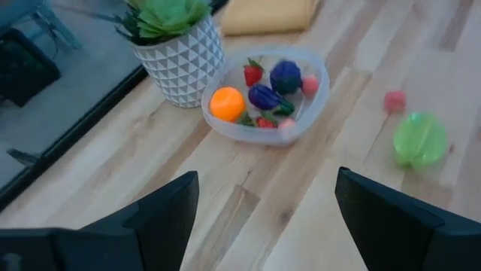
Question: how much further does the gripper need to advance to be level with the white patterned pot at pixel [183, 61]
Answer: The forward offset of the white patterned pot at pixel [183, 61] from the gripper's fingertips along the gripper's axis is 271 mm.

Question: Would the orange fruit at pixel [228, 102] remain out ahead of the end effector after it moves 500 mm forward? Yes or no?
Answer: no

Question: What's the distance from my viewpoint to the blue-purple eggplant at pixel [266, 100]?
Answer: Along the camera's viewing axis, the blue-purple eggplant at pixel [266, 100] is 353 mm out.

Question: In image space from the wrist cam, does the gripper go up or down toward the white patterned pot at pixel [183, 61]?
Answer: In the camera picture, the jaws need to travel toward the white patterned pot at pixel [183, 61] by going up.

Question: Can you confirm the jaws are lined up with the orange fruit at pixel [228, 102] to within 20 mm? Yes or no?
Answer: no

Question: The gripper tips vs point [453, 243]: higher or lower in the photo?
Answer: The gripper tips are higher in the photo.

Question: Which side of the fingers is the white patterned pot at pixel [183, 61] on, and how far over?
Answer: The lateral shift required before the jaws line up with the white patterned pot at pixel [183, 61] is 98 mm left.

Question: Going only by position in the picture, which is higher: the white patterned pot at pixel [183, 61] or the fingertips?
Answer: The white patterned pot at pixel [183, 61] is higher in the picture.

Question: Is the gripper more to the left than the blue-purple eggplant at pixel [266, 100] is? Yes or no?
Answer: yes

